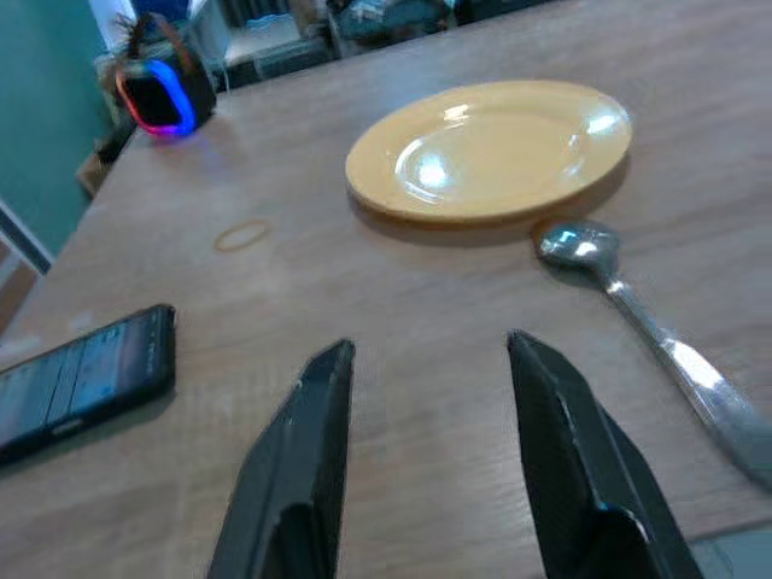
How far should the jaws open to grab the small glowing speaker?
My estimate is 4.1 inches.
the depth at the yellow plate?
It's about 15.2 inches away.
How far from the camera would you say the phone is?
It's 10.9 inches away.
